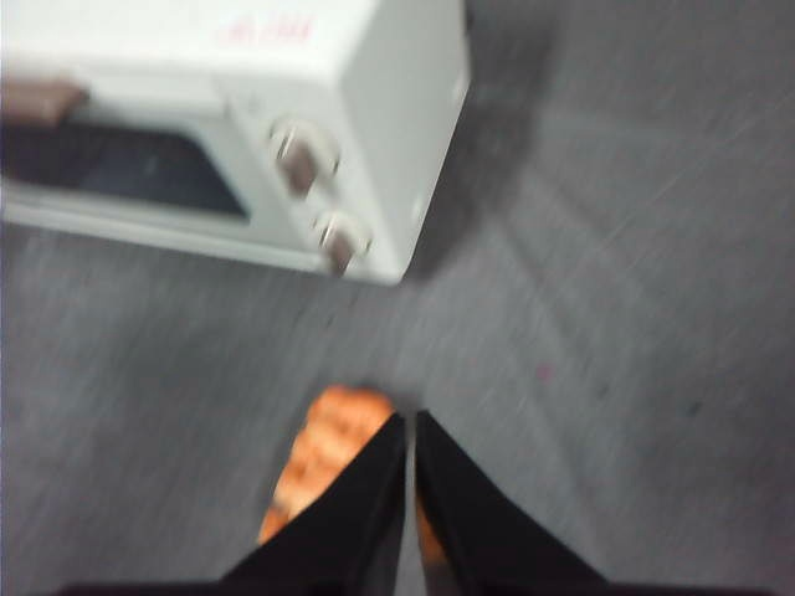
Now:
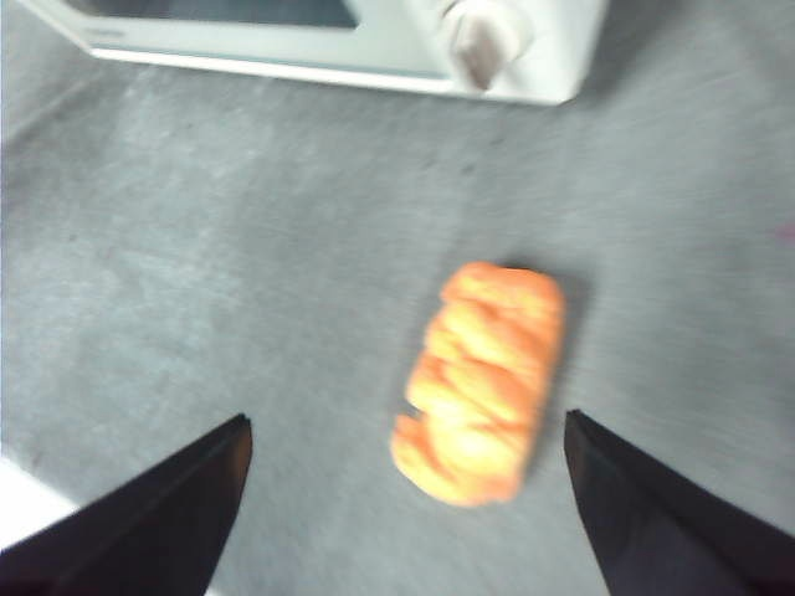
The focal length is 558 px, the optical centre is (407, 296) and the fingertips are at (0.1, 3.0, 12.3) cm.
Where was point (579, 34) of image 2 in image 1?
[404, 242]
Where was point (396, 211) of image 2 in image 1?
[271, 352]
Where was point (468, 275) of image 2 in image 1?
[328, 396]
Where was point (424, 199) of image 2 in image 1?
[294, 344]
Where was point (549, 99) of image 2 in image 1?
[386, 283]
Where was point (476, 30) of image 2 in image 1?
[336, 237]
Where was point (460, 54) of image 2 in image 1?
[325, 250]
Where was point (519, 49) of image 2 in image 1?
[365, 247]
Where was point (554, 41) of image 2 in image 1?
[387, 244]
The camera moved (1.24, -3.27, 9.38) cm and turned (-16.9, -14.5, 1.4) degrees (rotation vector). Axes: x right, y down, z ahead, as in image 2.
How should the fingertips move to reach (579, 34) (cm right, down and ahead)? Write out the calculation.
In image 1: (404, 242)
Lens distortion: small
With the camera's turn undone = (404, 242) rotated by (16.9, 14.5, -1.4) degrees = (551, 58)
Shift in x = 551 - 579 = -28 px
Pixels from centre = 551 - 407 = 144 px
Depth = (focal length * move right - pixels from centre * move ahead) / shift = (558 * 1.24 - 144 * 9.38) / (-28) = (691.92 - 1350.72) / (-28) = -658.8 / (-28) = 23.5 cm
Right of the camera = (x - centre x) * depth / focal length = (579 - 407) * 23.5 / 558 = 7.2 cm
Down from the camera = (y - centre y) * depth / focal length = (34 - 296) * 23.5 / 558 = -11.0 cm
Offset = (right, down, depth) - fingertips = (7.2, -11.0, 23.5) - (0.1, 3.0, 12.3) = (7.1, -14.0, 11.2) cm
Between the fingers? no
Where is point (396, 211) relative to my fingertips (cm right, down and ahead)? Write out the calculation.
In image 1: (271, 352)
Lens distortion: small
With the camera's turn undone = (271, 352) rotated by (16.9, 14.5, -1.4) degrees = (414, 187)
Shift in y = 187 - 211 = -24 px
Pixels from centre = 187 - 296 = -109 px
Depth = (focal length * move down - pixels from centre * move ahead) / shift = (558 * (-3.27) - (-109) * 9.38) / (-24) = (-1824.66 - (-1022.42)) / (-24) = -802.24 / (-24) = 33.4 cm
Right of the camera = (x - centre x) * depth / focal length = (396 - 407) * 33.4 / 558 = -0.7 cm
Down from the camera = (y - centre y) * depth / focal length = (211 - 296) * 33.4 / 558 = -5.1 cm
Offset = (right, down, depth) - fingertips = (-0.7, -5.1, 33.4) - (0.1, 3.0, 12.3) = (-0.8, -8.1, 21.1) cm
Between the fingers? no
